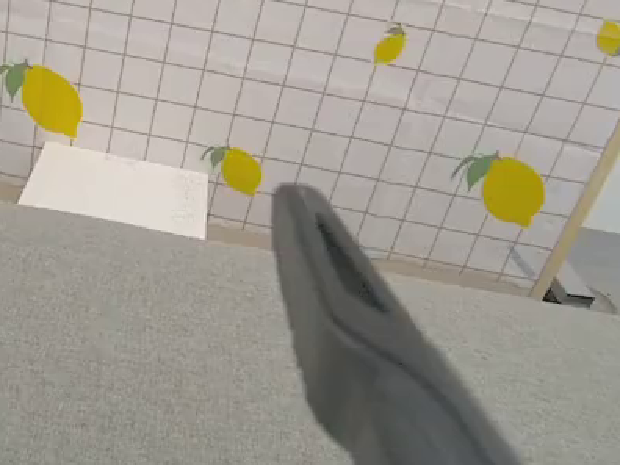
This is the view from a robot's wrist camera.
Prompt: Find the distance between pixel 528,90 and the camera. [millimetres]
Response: Roughly 1009 mm from the viewpoint.

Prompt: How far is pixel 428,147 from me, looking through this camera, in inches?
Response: The depth is 40.9 in.

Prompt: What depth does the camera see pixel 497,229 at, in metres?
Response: Estimated at 1.113 m.

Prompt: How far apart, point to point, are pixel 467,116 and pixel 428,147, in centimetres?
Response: Just about 5.9 cm.

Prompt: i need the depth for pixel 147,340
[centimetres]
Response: That's 40.5 cm.

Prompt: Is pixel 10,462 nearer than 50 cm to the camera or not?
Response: Yes

